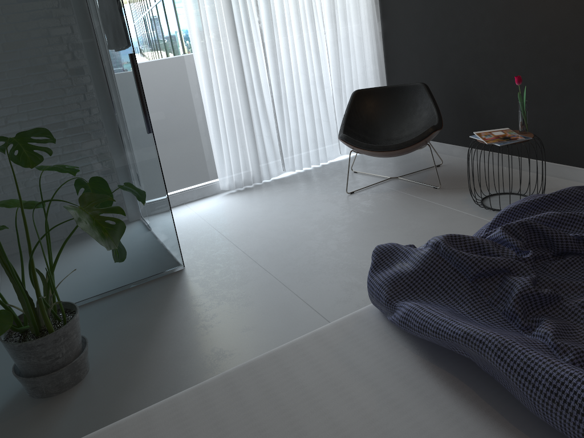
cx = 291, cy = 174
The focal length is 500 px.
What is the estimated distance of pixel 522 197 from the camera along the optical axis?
3264 mm

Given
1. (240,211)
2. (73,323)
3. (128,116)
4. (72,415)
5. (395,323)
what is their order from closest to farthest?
(395,323), (72,415), (73,323), (128,116), (240,211)

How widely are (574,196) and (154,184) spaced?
2.08m

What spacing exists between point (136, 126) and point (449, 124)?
2.68 metres

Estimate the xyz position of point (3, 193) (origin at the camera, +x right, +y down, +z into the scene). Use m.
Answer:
(-1.43, 0.10, 2.49)

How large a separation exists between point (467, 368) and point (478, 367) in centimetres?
2

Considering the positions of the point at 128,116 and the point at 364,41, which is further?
the point at 364,41

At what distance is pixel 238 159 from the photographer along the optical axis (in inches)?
168

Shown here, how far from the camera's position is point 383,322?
4.77ft

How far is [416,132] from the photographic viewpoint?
391cm

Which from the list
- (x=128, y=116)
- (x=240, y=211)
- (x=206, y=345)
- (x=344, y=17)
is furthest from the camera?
(x=344, y=17)

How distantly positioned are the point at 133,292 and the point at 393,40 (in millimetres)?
3191

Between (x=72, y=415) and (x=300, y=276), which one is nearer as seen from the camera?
(x=72, y=415)

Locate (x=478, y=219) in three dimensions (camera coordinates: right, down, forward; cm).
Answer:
(112, 28, 304)

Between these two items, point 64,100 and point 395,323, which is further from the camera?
point 64,100

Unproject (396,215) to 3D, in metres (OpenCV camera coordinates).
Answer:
(0.68, 0.27, 3.29)

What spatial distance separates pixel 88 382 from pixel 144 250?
35.2 inches

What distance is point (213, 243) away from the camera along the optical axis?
10.9 feet

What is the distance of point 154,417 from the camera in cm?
122

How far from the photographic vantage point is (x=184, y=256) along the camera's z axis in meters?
3.18

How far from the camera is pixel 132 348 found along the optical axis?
7.54ft

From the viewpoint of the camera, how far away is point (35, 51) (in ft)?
8.02

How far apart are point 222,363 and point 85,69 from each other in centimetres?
159
